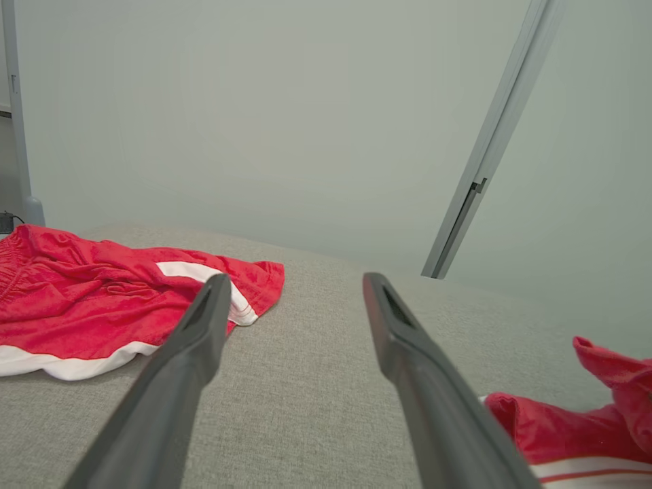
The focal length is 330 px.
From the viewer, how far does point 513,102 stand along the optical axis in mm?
707

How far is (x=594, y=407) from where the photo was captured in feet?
1.01

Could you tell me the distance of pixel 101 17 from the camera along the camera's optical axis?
608 mm

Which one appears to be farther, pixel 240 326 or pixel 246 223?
pixel 246 223

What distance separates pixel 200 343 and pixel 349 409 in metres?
0.20

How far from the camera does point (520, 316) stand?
46.3 cm

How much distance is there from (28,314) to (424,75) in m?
0.72

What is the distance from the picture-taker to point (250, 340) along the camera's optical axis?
28.6 centimetres

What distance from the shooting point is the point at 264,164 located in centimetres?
72.9

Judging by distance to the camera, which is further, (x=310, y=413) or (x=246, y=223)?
(x=246, y=223)

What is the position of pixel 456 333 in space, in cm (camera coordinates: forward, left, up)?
(37.4, -14.5, -9.9)

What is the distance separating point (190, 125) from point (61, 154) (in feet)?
1.02

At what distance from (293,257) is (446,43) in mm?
519

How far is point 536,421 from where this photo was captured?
239mm

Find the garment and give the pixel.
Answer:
(638,394)

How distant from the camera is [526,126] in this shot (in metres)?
0.72

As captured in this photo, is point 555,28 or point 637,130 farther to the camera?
point 637,130

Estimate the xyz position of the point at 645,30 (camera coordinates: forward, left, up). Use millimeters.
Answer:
(653, -616, 413)
